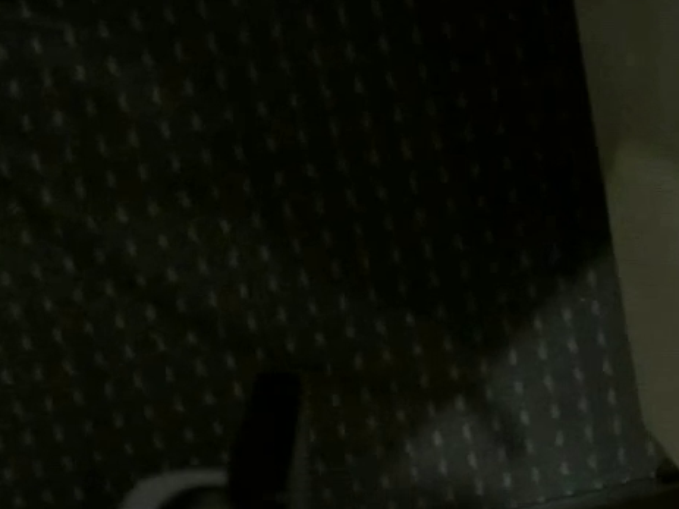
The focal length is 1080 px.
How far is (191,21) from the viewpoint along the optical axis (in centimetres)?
83.7

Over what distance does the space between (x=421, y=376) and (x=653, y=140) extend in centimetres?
34.9

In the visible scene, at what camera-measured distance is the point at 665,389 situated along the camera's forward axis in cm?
74.5

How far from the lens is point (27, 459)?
36.19 inches

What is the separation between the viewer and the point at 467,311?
35.38 inches

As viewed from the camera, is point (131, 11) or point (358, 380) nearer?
point (131, 11)

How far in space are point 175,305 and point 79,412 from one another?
0.405 feet

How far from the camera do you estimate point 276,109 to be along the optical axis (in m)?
0.853

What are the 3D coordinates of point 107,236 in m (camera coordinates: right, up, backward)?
(-0.183, 0.013, -0.875)

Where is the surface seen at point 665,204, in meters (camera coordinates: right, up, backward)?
(0.198, 0.030, -0.643)

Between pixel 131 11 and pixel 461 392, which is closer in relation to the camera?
pixel 131 11

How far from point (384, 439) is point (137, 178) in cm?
30.2

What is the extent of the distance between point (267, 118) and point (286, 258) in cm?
11.5

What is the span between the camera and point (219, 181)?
86.7 centimetres

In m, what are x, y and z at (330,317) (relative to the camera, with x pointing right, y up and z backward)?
(-0.007, -0.053, -0.897)

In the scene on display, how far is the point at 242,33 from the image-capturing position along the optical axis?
2.754 feet

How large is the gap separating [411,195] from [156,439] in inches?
11.74

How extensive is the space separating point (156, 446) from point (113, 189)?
0.221 meters

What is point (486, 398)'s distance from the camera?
3.013 feet

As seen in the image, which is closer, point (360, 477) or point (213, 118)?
point (213, 118)

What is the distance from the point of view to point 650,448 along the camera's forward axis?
933 mm
